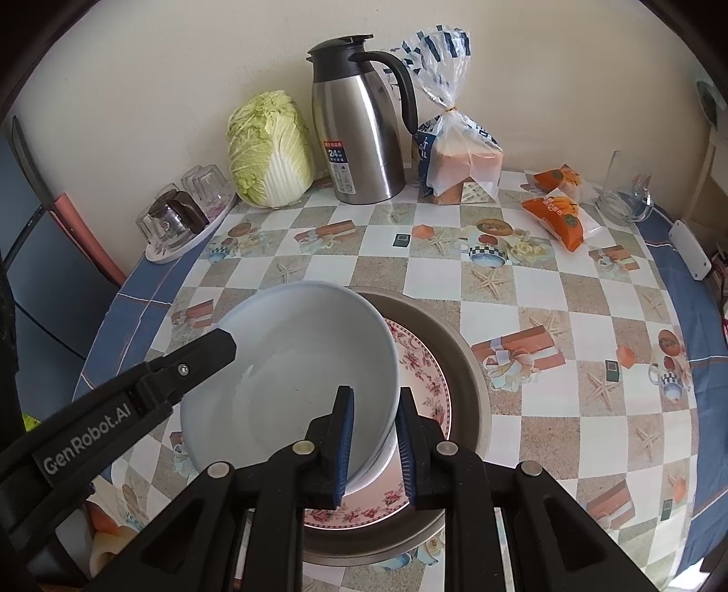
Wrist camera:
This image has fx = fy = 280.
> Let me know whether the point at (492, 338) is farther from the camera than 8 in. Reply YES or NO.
YES.
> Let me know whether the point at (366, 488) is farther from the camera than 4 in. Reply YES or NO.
YES.
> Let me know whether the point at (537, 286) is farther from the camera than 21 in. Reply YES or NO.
NO.
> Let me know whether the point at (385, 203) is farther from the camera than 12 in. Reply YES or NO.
YES.
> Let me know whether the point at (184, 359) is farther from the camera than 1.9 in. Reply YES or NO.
YES.
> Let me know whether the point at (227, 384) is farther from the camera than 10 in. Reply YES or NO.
NO.
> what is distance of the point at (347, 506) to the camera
Approx. 6.9 in.
